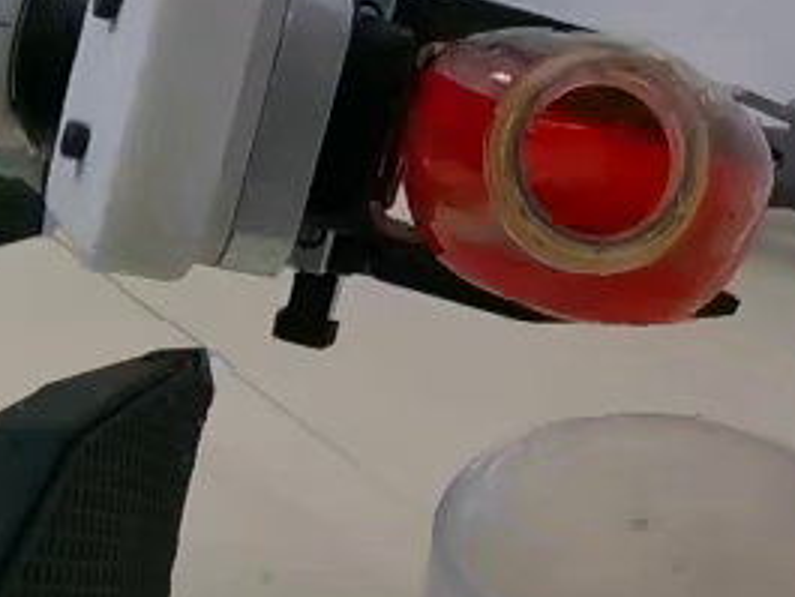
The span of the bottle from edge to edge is 2 inches.
